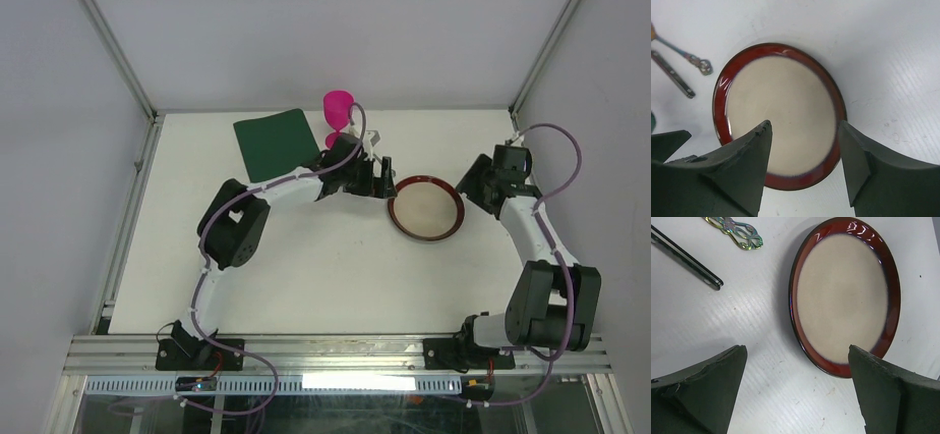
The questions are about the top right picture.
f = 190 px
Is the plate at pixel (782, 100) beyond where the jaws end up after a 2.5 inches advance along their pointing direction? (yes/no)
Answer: yes
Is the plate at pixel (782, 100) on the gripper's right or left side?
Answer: left
